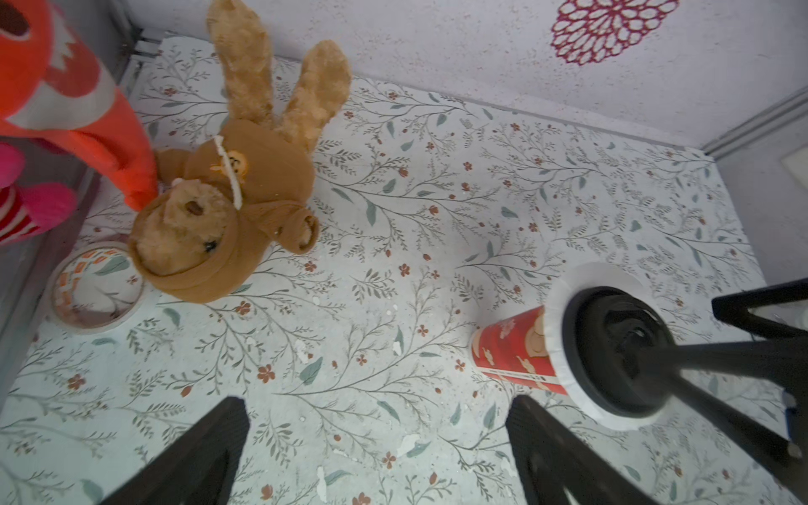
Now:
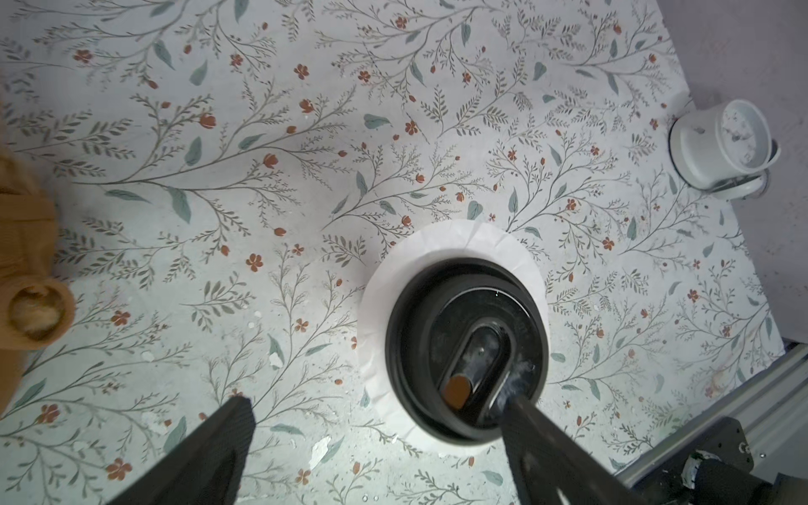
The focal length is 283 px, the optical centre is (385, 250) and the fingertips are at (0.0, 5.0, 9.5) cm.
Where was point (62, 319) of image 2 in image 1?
[309, 243]
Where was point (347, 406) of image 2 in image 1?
[439, 416]
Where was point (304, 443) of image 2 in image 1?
[398, 429]
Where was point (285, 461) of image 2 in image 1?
[379, 437]
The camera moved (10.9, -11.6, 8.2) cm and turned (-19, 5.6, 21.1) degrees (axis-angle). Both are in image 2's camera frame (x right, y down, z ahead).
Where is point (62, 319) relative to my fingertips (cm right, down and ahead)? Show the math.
Same point in image 1: (309, 243)
Lens distortion: small
Corrected for the turn = (309, 243) rotated by (19, -5.6, -21.1) degrees = (259, 182)
Shift in x = 259 - 62 = 197 px
Pixels from centre = 259 - 385 = -126 px
Depth = (focal length * move right - pixels from centre * move ahead) / shift = (283 * 10.9 - (-126) * 8.2) / 197 = (3084.7 - (-1033.2)) / 197 = 4117.9 / 197 = 20.9 cm
Right of the camera: about -24.0 cm
Down from the camera: about 4.8 cm
Offset = (right, down, depth) - fingertips = (-24.0, 4.8, 20.9) - (0.0, 5.0, 9.5) = (-24.0, -0.2, 11.4) cm
Between the fingers? no
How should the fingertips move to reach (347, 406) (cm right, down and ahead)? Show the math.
Same point in image 1: (439, 416)
Lens distortion: small
Corrected for the turn = (439, 416) rotated by (19, -5.6, -21.1) degrees = (440, 286)
Shift in y = 286 - 406 = -120 px
Pixels from centre = 286 - 250 = 36 px
Depth = (focal length * move down - pixels from centre * move ahead) / shift = (283 * (-11.6) - 36 * 8.2) / (-120) = (-3282.8 - 295.2) / (-120) = -3578 / (-120) = 29.8 cm
Right of the camera: about -3.9 cm
Down from the camera: about 15.4 cm
Offset = (right, down, depth) - fingertips = (-3.9, 15.4, 29.8) - (0.0, 5.0, 9.5) = (-3.9, 10.4, 20.3) cm
Between the fingers? no
